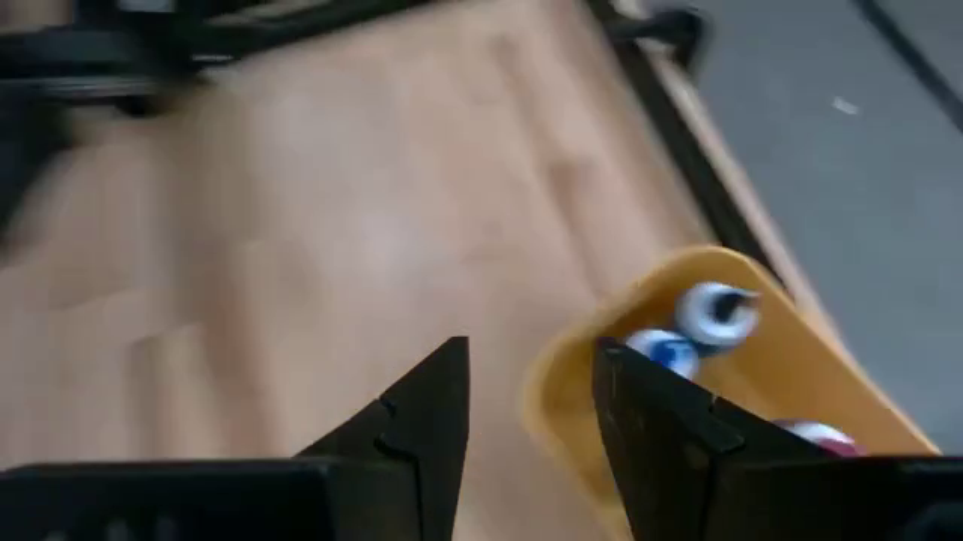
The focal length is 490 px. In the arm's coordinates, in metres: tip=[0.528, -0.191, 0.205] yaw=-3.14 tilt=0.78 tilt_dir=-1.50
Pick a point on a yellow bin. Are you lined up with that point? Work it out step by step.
Yellow bin: at (787, 376)
Spot straight below the gripper: (527, 440)
Error right in the image ≈ 0.144 m
Error up in the image ≈ 0.030 m
Image right, in the arm's axes = (cos(yaw), sin(yaw)) = (cos(-3.14), sin(-3.14)) = (-1.000, -0.002)
Image up, in the arm's axes = (-sin(yaw), cos(yaw)) = (0.002, -1.000)
Move = error right × image right + error up × image up = 0.144 × (-1.000, -0.002) + 0.030 × (0.002, -1.000) = (-0.144, -0.030) m
New position = tip + move = (0.528, -0.191) + (-0.144, -0.030) = (0.384, -0.221) m
Length of the move = √((-0.144)² + (-0.030)²) = 0.147 m
Lined up (within 0.02 m)? 0.147 ≥ 0.02, so no
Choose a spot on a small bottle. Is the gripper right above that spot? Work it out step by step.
Small bottle: at (659, 344)
Spot straight below the gripper: (527, 440)
Error right in the image ≈ 0.056 m
Error up in the image ≈ 0.029 m
Image right, in the arm's axes = (cos(yaw), sin(yaw)) = (cos(-3.14), sin(-3.14)) = (-1.000, -0.002)
Image up, in the arm's axes = (-sin(yaw), cos(yaw)) = (0.002, -1.000)
Move = error right × image right + error up × image up = 0.056 × (-1.000, -0.002) + 0.029 × (0.002, -1.000) = (-0.056, -0.029) m
New position = tip + move = (0.528, -0.191) + (-0.056, -0.029) = (0.472, -0.220) m
Length of the move = √((-0.056)² + (-0.029)²) = 0.063 m
Lined up (within 0.02 m)? 0.063 ≥ 0.02, so no
